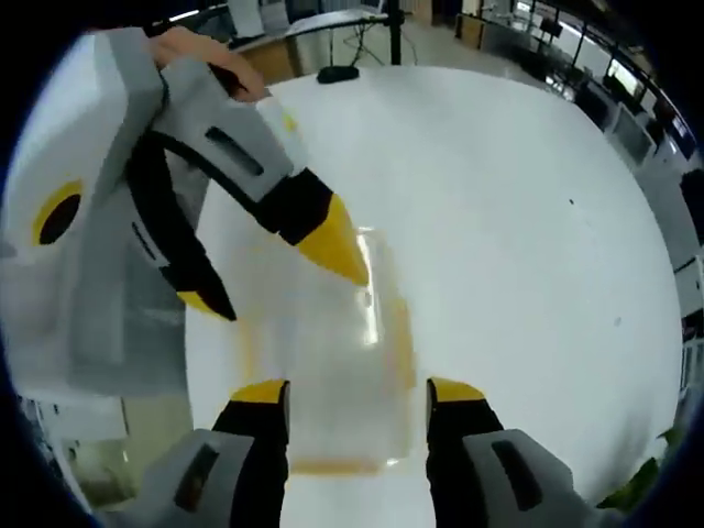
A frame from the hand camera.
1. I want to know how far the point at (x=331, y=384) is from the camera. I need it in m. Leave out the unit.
0.20
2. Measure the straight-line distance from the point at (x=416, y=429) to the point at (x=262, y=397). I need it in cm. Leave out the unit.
16
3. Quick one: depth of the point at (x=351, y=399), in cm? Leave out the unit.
19
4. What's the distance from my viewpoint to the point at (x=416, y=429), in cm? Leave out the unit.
18
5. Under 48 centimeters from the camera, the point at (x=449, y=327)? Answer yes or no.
Yes
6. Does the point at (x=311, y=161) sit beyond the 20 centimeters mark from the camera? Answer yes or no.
Yes
